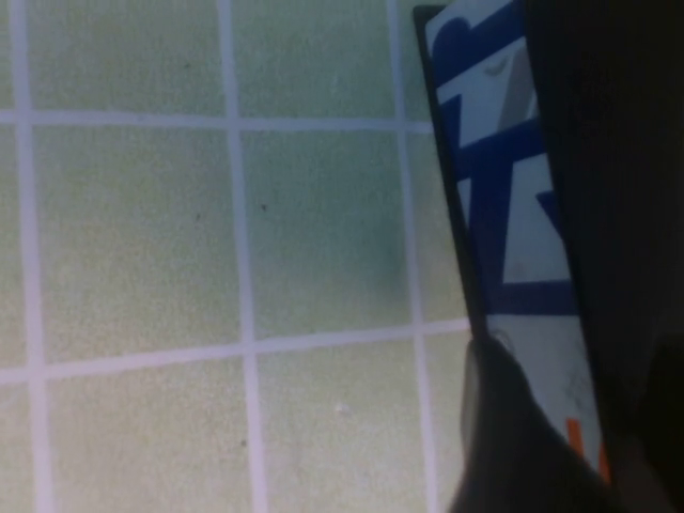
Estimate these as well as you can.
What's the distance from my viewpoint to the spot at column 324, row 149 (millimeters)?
147 mm.

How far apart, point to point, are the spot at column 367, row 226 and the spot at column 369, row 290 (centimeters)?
That's roughly 1.5 cm.

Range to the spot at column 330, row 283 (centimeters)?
Roughly 14.5 cm.

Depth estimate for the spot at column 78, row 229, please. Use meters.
Roughly 0.127 m.

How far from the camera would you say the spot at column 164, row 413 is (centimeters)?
That's 13.0 cm.

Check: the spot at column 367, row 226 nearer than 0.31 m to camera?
Yes.

